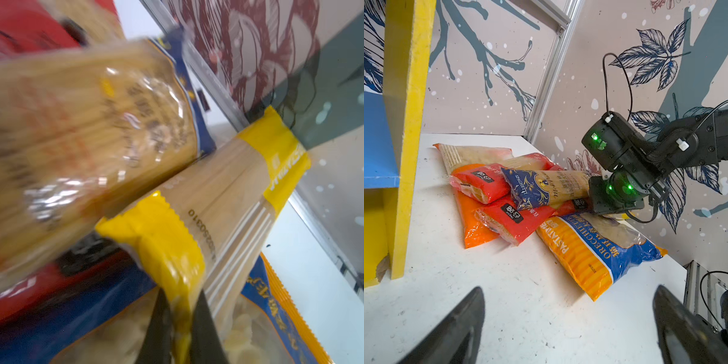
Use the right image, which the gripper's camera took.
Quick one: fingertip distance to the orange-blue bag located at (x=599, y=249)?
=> about 11.4 inches
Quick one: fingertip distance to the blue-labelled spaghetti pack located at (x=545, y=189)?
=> about 12.3 inches
